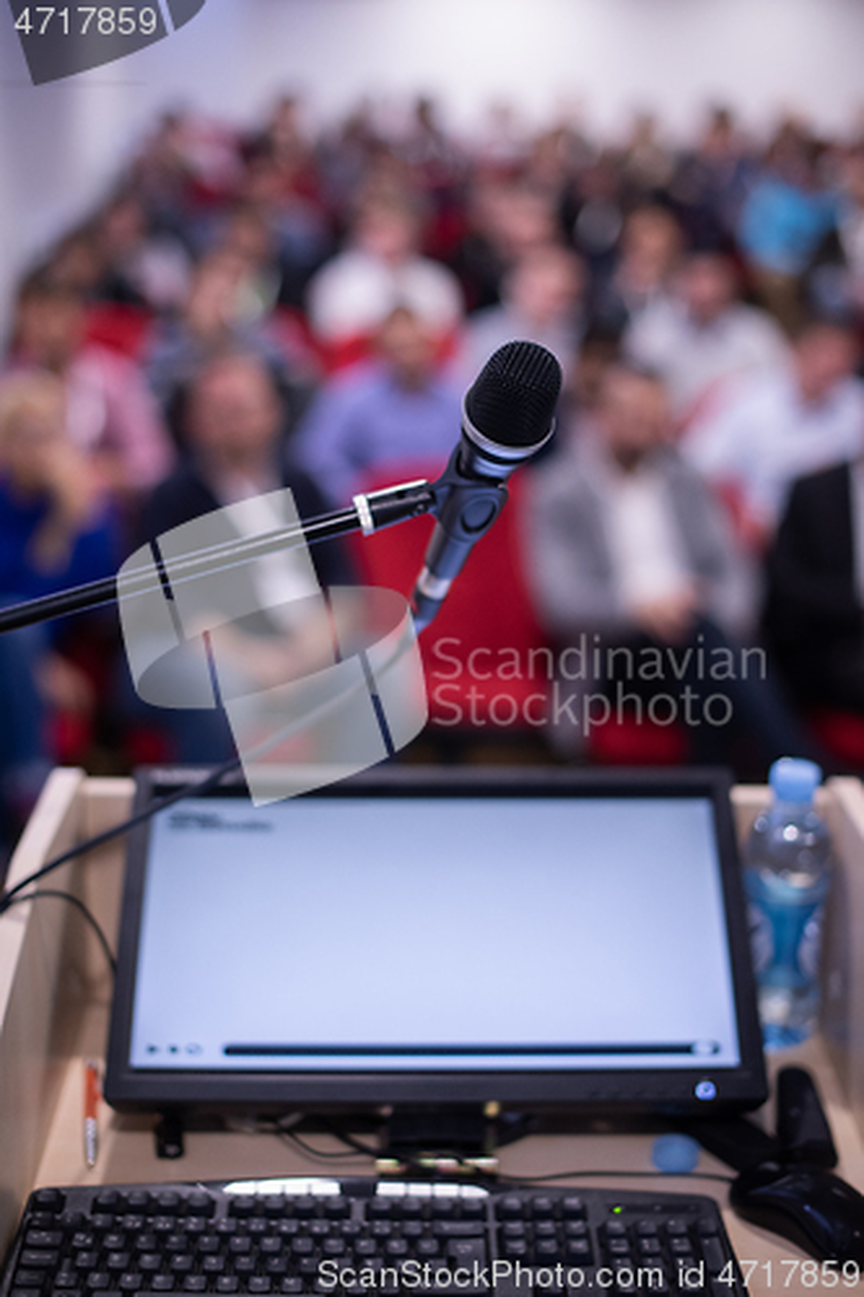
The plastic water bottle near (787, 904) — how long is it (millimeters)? It's about 210mm long.
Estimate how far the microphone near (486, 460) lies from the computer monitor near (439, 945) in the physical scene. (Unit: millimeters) Just about 397mm.
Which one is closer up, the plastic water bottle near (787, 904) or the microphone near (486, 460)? The microphone is in front.
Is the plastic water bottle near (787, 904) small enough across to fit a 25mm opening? No.
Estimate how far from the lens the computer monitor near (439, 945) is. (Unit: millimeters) Roughly 1107mm.
